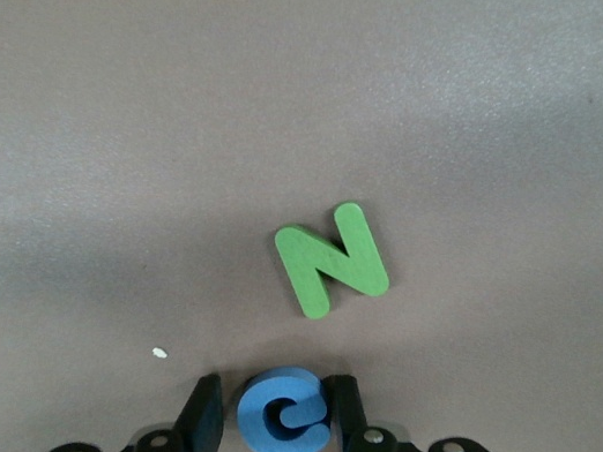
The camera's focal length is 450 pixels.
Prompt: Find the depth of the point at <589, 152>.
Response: The point at <589, 152> sits about 14.3 centimetres away.

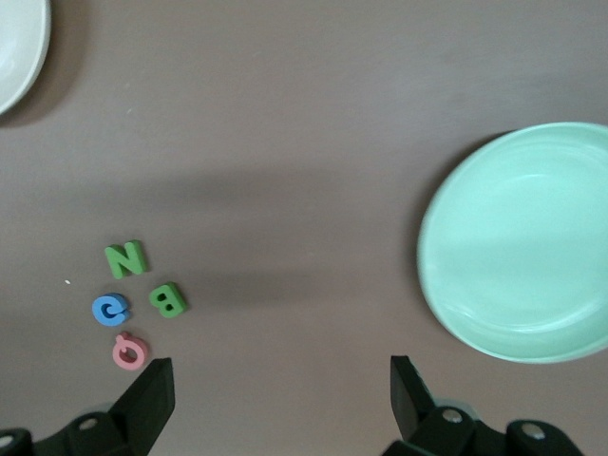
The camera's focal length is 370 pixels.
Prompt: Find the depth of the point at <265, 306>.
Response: The point at <265, 306> sits about 34.2 centimetres away.

